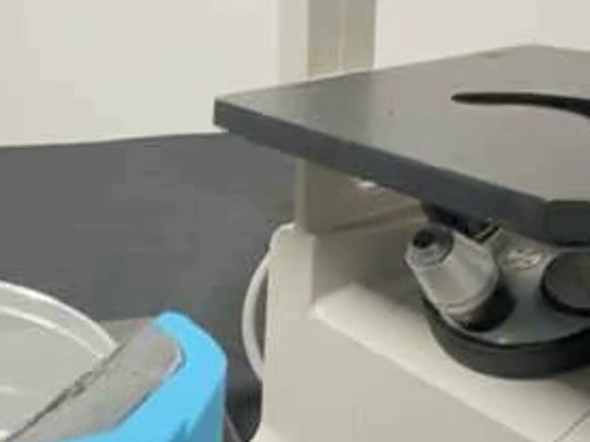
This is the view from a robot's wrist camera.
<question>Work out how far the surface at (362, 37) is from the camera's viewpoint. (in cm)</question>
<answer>about 43.9 cm</answer>
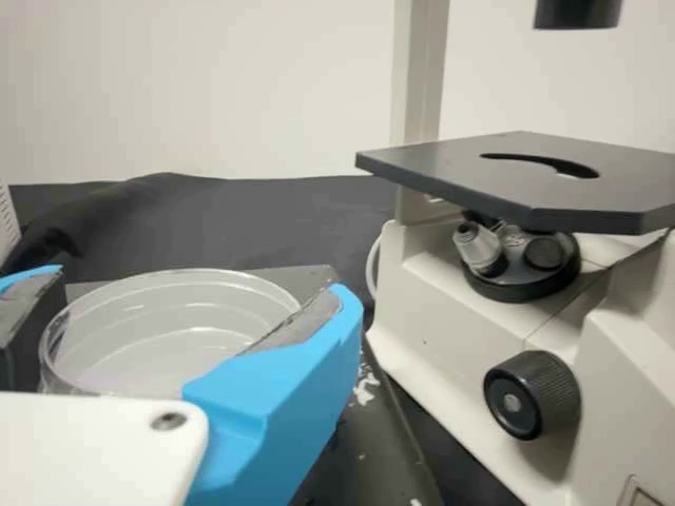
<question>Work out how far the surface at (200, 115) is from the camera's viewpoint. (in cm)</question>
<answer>about 102.3 cm</answer>
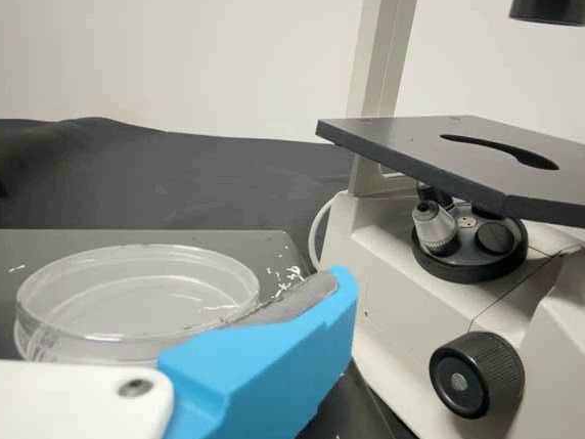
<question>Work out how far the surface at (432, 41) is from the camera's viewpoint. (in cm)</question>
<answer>about 90.8 cm</answer>
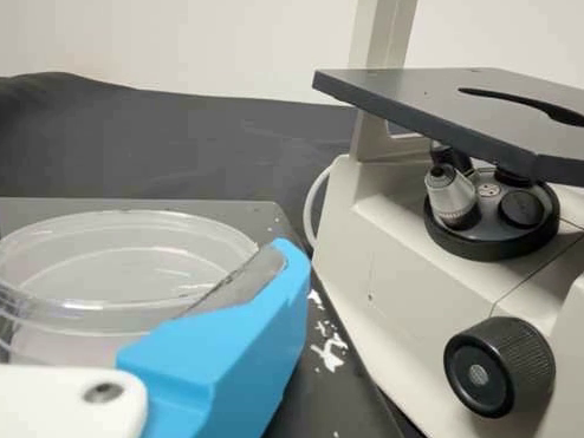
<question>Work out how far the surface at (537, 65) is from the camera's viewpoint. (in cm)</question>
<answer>about 89.8 cm</answer>
